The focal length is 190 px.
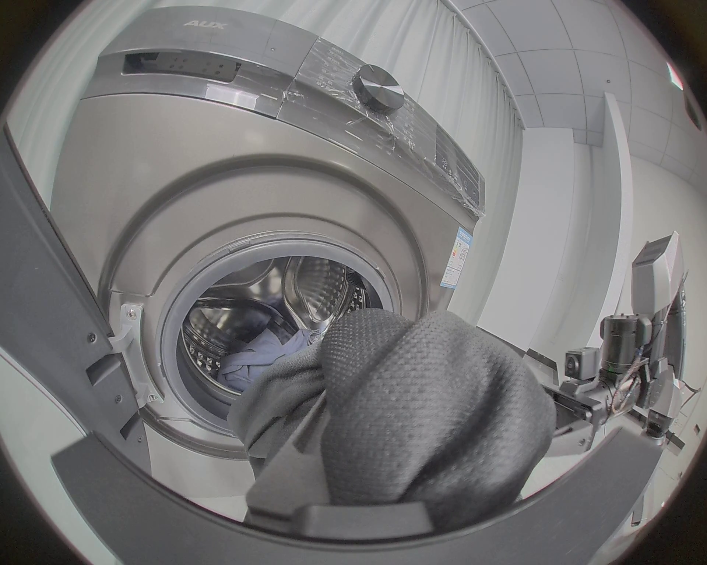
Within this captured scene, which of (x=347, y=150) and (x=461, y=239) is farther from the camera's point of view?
(x=461, y=239)

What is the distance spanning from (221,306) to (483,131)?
1.986 m

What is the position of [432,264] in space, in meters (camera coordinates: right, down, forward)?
(0.127, -0.027, 0.293)

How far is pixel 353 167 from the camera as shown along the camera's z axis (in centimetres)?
17.4

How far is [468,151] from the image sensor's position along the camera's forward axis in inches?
41.31

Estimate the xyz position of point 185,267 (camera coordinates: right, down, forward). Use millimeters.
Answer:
(-146, -12, 135)

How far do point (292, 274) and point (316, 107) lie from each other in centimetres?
38.8

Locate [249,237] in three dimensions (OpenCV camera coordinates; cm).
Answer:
(-9.4, -4.0, 15.7)

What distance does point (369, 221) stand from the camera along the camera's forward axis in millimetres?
216

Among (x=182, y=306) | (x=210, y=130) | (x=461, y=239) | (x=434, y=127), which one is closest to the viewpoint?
(x=210, y=130)

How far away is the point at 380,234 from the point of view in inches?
9.04

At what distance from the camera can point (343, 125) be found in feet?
0.495

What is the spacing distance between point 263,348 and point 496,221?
2.132 m

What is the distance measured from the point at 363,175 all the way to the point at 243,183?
11.6cm

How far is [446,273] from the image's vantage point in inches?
12.65

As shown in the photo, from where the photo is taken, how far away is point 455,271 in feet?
1.106

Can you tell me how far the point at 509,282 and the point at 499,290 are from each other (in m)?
0.151

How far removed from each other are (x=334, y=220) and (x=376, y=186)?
6.1cm

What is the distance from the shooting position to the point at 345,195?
190 millimetres

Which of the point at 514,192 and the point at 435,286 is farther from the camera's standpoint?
the point at 514,192

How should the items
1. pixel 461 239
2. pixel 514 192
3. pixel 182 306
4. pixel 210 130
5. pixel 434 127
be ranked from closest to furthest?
pixel 210 130
pixel 182 306
pixel 434 127
pixel 461 239
pixel 514 192

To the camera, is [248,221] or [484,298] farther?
[484,298]

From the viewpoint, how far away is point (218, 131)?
0.106m
